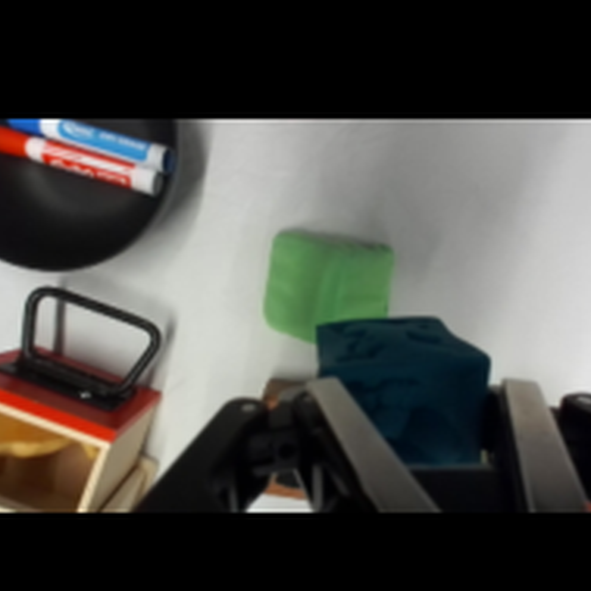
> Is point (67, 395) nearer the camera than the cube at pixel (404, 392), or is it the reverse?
Between point (67, 395) and the cube at pixel (404, 392), the one that comes first in depth is the cube at pixel (404, 392).
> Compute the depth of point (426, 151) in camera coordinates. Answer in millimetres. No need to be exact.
Measured from the camera, point (426, 151) is 298 mm away.
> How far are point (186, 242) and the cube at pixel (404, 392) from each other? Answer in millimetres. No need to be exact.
The distance from point (186, 242) to the cube at pixel (404, 392) is 245 mm.
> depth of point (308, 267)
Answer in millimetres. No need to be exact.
Judging by eye, point (308, 267) is 274 mm from the camera.
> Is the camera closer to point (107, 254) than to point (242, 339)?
Yes
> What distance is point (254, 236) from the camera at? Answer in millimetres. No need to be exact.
Point (254, 236) lies at roughly 313 mm from the camera.
